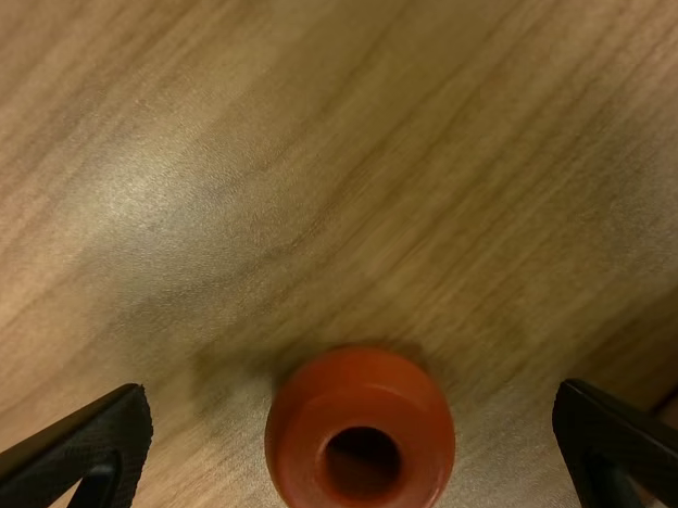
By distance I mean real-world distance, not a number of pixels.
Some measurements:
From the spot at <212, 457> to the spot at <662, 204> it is 130 mm.
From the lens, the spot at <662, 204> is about 100 mm away.
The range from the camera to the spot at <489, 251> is 103 mm.
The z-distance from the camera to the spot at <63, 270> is 106 mm.
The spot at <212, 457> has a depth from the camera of 112 mm.
